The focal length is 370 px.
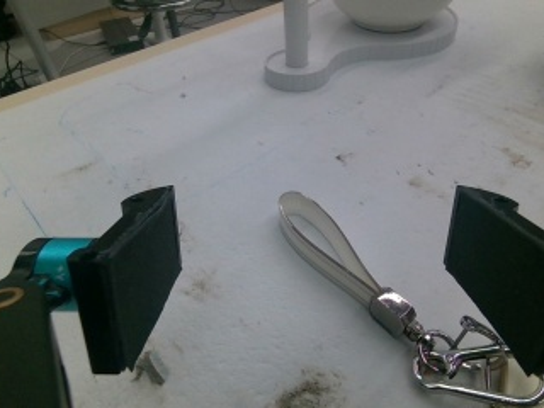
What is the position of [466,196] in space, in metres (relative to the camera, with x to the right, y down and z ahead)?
(0.052, -0.002, 0.096)

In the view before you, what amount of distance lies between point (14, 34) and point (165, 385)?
2673 mm

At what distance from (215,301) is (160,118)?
0.581 feet

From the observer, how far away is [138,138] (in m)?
0.278

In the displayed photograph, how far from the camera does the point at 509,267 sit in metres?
0.081

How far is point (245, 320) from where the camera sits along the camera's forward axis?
171 mm

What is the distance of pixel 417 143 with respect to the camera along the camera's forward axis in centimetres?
25.6

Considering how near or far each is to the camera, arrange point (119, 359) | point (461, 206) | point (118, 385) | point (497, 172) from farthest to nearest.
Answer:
point (497, 172) → point (118, 385) → point (461, 206) → point (119, 359)

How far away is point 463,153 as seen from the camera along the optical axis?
0.246 metres

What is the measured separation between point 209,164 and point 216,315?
0.113 m

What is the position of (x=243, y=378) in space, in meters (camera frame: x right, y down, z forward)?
(-0.011, 0.072, 0.152)

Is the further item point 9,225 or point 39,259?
point 9,225

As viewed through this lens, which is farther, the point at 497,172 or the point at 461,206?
the point at 497,172

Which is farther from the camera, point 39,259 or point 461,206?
point 461,206

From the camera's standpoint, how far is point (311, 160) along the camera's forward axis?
249mm

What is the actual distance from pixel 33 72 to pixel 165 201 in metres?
1.986

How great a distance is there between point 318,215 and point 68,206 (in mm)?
154

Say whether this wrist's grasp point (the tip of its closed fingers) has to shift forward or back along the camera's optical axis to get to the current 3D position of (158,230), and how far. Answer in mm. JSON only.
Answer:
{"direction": "back", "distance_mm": 22}

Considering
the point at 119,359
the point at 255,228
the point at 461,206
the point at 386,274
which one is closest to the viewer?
the point at 119,359

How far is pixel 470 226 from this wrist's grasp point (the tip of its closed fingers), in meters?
0.044

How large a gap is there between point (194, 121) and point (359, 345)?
20.7cm

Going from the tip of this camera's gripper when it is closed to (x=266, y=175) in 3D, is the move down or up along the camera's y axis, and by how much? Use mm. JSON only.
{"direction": "up", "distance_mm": 26}

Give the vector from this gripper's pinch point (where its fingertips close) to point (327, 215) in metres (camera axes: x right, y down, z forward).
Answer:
(0.017, -0.002, 0.083)

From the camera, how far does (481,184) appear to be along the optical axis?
0.736ft

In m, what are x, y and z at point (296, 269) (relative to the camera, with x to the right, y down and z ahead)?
(0.013, 0.033, 0.188)

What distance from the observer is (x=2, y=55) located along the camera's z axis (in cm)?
195.2

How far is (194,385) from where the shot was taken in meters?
0.151
